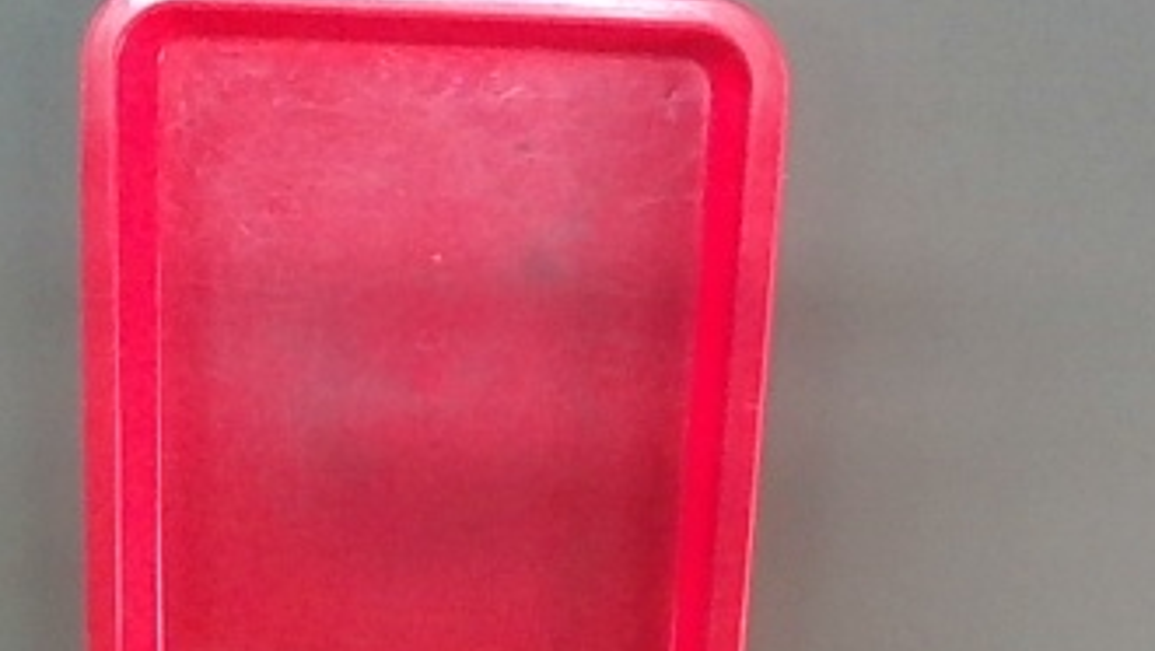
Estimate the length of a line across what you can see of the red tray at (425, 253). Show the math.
Physical size ≈ 26.2 cm
Edges: (85, 381), (760, 403)
Apparent size = √((760 - 85)² + (403 - 381)²) = 675 px
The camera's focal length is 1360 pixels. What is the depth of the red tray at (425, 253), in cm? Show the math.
Depth = focal length · physical size / apparent size = 1360 · 26.2 / 675 = 52.8 cm
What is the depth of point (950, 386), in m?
0.555
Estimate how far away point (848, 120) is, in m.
0.535
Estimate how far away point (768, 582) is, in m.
0.569
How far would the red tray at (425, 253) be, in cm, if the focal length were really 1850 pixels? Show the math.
Depth = focal length · physical size / apparent size = 1850 · 26.2 / 675 = 71.8 cm
